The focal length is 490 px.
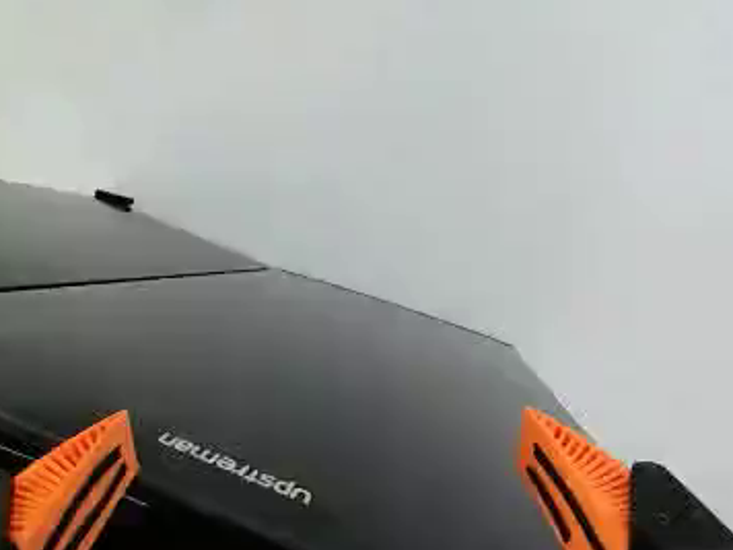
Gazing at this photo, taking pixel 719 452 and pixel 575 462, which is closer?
pixel 575 462

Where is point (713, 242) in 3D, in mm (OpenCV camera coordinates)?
(568, -52, 861)

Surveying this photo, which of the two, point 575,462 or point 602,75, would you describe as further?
point 602,75

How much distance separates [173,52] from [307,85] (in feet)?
0.95

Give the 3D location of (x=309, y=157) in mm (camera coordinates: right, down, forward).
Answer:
(-111, -223, 954)

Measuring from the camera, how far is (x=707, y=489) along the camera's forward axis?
0.86m

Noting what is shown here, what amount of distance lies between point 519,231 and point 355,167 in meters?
0.32

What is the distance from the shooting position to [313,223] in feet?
3.13

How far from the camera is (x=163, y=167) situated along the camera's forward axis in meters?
1.00

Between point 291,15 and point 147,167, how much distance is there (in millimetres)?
411

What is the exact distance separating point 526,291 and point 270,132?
562mm

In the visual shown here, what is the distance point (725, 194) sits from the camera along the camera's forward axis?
85.8cm

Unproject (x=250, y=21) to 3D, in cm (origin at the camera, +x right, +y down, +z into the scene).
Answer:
(-22.5, -48.4, 96.4)

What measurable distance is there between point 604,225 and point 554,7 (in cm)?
37.6

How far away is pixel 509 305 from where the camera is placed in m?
0.91

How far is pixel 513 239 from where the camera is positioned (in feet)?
2.97

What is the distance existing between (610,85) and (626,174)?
14.9 cm

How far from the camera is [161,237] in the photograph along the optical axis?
77.0 centimetres

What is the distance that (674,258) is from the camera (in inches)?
34.23

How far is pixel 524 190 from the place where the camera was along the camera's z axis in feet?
2.96

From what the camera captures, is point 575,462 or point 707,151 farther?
point 707,151
